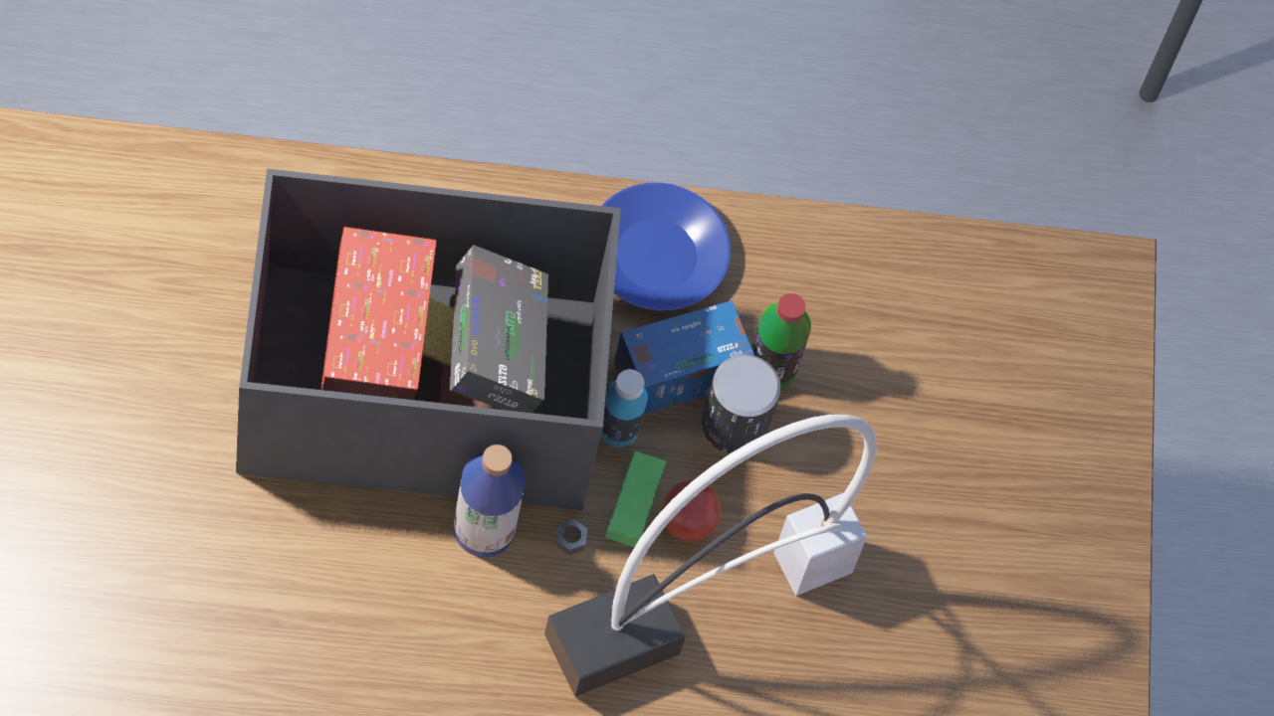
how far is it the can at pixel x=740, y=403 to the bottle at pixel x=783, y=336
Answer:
0.3ft.
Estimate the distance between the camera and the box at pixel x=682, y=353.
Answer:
14.1ft.
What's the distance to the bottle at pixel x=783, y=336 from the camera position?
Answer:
14.1ft.
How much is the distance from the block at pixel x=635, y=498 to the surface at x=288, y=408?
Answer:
1.4ft.
